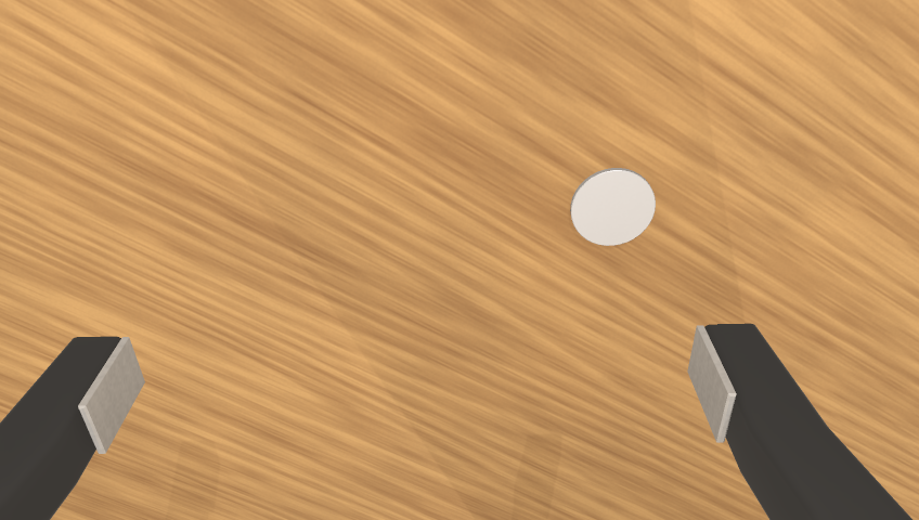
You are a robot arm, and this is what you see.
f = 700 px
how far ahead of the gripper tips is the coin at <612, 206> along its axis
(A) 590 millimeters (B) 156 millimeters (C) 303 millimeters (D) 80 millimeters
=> D
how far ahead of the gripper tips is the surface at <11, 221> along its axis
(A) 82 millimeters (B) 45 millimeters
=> A
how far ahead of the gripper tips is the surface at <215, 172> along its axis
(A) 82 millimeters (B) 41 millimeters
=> A
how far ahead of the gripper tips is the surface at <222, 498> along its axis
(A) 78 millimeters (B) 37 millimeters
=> A
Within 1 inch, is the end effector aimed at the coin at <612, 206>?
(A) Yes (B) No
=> B
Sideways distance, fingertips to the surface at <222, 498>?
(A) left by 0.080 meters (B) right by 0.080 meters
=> A
